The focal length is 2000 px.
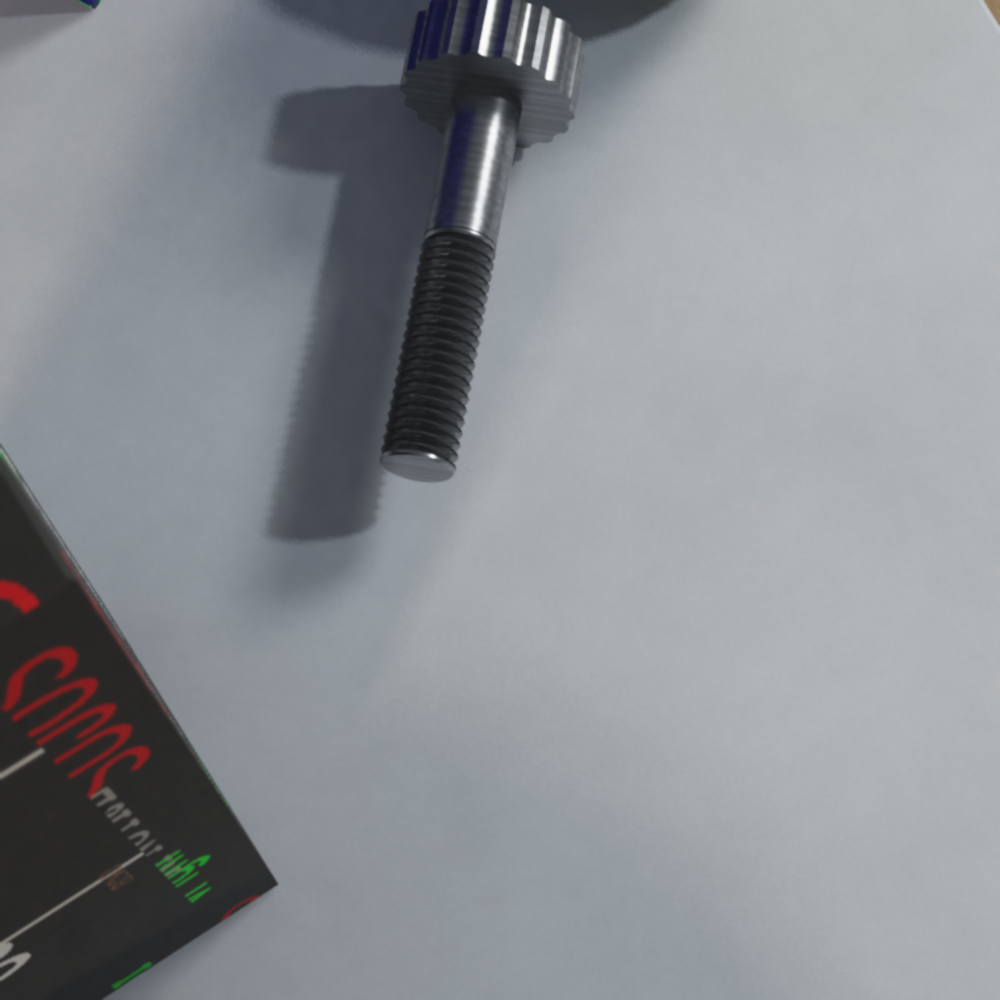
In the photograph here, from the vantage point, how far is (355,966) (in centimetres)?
38.8

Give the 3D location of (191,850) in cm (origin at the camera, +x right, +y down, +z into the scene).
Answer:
(-5.1, 5.8, 32.9)

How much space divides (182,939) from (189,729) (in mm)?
44

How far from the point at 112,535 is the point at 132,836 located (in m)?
0.128

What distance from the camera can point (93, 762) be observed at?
0.853ft

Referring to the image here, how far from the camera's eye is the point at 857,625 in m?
0.412

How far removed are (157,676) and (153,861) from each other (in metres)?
0.091

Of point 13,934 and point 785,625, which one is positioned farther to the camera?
point 785,625

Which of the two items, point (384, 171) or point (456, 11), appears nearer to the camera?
point (456, 11)

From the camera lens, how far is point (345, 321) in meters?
0.435

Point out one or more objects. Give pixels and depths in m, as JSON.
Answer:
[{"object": "bolt", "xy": [483, 112], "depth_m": 0.422}]

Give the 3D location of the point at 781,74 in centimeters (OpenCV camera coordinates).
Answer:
(6.4, -9.7, 45.6)

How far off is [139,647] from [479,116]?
0.433 feet

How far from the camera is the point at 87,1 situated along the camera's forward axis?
46.0cm

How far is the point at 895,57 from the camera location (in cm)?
45.8

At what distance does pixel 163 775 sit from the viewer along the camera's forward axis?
28.4 cm

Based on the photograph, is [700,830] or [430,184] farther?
[430,184]

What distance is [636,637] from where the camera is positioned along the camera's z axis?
0.411 m
